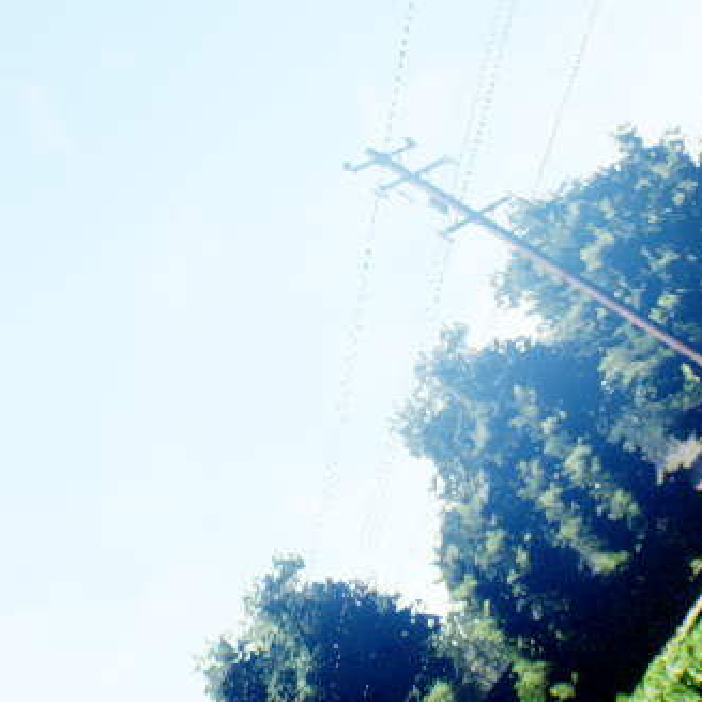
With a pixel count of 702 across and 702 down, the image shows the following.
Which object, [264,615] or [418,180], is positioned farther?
[264,615]

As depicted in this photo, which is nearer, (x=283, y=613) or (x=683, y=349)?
(x=683, y=349)

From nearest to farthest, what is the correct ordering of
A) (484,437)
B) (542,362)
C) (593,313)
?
(593,313) < (484,437) < (542,362)

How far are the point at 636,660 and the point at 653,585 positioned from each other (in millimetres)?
4395

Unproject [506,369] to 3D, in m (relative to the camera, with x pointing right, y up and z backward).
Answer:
(15.66, -1.23, -70.05)

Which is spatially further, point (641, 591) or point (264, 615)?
point (264, 615)

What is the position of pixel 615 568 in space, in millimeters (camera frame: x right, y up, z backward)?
(17330, -13612, -47965)

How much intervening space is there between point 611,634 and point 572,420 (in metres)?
14.7

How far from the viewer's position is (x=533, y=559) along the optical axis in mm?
45228

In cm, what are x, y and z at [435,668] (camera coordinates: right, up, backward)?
(771, -2781, -6766)

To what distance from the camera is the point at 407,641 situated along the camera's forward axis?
216 feet

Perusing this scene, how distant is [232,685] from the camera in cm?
5646

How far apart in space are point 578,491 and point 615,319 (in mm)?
13022

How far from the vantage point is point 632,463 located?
169ft

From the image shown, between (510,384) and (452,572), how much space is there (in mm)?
25701

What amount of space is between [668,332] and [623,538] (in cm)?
3921

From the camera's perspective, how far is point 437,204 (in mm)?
13812

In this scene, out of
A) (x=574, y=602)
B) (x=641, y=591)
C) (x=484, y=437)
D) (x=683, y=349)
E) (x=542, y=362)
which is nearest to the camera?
(x=683, y=349)

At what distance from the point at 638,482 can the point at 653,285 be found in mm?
13878

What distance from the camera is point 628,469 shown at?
51.9 meters

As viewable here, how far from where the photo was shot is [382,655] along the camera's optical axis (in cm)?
6294

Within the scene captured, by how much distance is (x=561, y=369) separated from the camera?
7473 centimetres

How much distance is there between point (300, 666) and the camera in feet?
168
